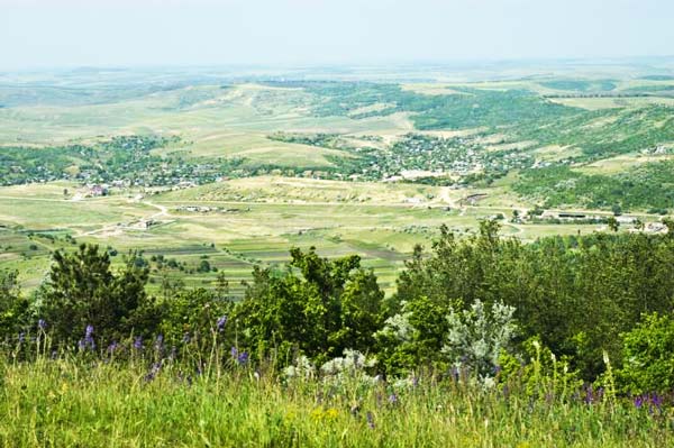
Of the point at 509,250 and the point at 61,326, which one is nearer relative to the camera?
the point at 61,326

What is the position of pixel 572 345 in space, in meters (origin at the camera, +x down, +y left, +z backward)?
(5.91, -11.46, -36.12)

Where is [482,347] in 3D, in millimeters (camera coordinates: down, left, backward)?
(3905, -4597, -23438)

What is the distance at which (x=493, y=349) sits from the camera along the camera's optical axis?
79.4ft

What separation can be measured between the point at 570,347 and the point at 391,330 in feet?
44.8

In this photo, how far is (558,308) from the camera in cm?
3972

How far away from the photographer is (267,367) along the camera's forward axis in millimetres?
6562

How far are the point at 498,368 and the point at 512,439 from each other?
1.20m

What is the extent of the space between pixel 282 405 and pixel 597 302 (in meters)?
36.5

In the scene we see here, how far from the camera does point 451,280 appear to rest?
43.6 metres

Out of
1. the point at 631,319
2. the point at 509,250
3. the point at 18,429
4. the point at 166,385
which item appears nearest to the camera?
the point at 18,429

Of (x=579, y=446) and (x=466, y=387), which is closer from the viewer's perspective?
(x=579, y=446)

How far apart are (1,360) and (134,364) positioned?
3.88 feet

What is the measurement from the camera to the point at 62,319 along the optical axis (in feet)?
76.7

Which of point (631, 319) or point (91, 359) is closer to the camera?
point (91, 359)

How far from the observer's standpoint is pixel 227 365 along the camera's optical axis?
23.9ft

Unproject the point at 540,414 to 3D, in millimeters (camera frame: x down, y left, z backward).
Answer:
(1562, -1668, -6066)

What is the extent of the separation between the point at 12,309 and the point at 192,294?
1070 cm

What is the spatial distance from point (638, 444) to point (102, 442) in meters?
3.72

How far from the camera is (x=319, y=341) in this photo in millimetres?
25641

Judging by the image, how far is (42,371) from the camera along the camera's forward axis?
6.41m

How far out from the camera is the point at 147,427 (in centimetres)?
503

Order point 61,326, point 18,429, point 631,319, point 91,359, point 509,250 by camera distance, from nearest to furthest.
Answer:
point 18,429 < point 91,359 < point 61,326 < point 631,319 < point 509,250
